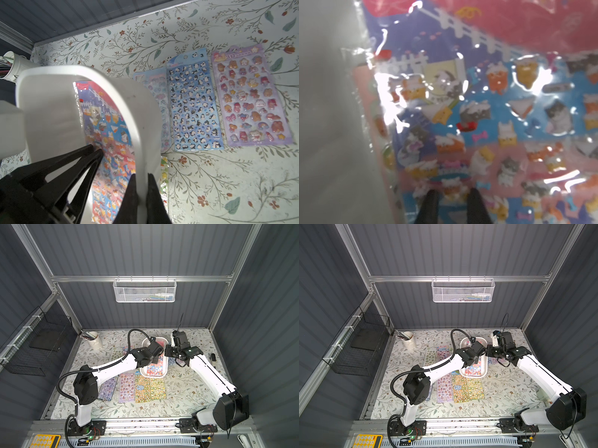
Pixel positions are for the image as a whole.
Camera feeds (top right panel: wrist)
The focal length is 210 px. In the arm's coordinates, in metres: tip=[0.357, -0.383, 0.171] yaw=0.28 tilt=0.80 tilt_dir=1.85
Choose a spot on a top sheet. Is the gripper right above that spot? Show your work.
Top sheet: at (507, 122)
Where the gripper would land: (451, 199)
Error right in the picture ~ 0.025 m
Error up in the picture ~ 0.031 m
Picture right, in the arm's axes = (cos(yaw), sin(yaw)) = (cos(0.28), sin(0.28)) = (0.961, 0.276)
Picture up, in the arm's axes = (-sin(yaw), cos(yaw)) = (-0.276, 0.961)
Move = error right * picture right + error up * picture up = 0.025 * (0.961, 0.276) + 0.031 * (-0.276, 0.961) = (0.015, 0.037) m
New position = tip + move = (0.357, -0.383) + (0.015, 0.037) = (0.372, -0.346) m
Distance to move = sqrt(0.015**2 + 0.037**2) = 0.040 m
Lined up (within 0.02 m)? 0.040 >= 0.02, so no
